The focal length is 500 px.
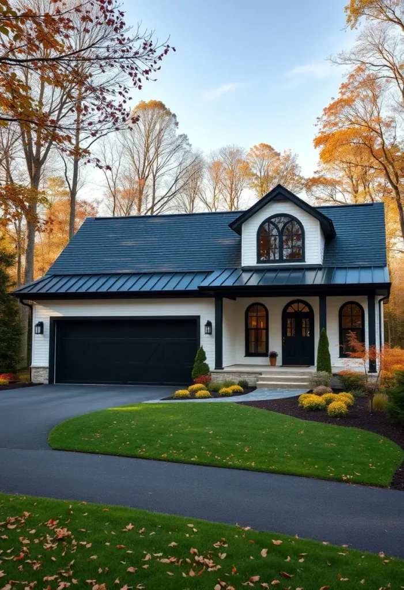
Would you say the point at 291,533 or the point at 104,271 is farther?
the point at 104,271

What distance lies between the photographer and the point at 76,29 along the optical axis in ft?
22.3

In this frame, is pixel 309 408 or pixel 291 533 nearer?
pixel 291 533

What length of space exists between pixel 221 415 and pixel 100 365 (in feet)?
31.1

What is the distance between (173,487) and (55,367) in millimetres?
14028

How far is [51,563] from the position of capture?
4.62 m

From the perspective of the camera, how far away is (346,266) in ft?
59.8

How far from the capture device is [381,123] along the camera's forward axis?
86.8ft

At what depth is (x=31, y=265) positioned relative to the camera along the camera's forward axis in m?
24.7

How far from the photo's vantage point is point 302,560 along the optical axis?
465cm

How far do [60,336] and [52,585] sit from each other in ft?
54.4

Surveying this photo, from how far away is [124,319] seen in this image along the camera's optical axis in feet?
63.9

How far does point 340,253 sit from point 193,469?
42.6 ft

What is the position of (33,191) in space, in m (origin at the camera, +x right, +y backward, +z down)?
(-5.28, -15.69, -3.25)

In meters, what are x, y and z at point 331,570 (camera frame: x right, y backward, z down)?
(1.17, -4.52, 2.49)

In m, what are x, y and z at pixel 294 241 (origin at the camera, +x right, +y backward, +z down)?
(3.48, -18.77, -2.00)

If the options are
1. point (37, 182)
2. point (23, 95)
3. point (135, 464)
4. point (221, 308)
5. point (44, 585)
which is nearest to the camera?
point (44, 585)

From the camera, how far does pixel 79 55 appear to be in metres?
7.65

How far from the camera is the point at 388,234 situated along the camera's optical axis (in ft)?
106

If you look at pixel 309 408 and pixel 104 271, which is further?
pixel 104 271

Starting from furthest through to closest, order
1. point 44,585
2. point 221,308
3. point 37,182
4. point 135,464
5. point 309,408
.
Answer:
point 37,182, point 221,308, point 309,408, point 135,464, point 44,585

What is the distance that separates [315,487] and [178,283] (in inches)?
493

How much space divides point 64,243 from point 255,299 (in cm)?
2251
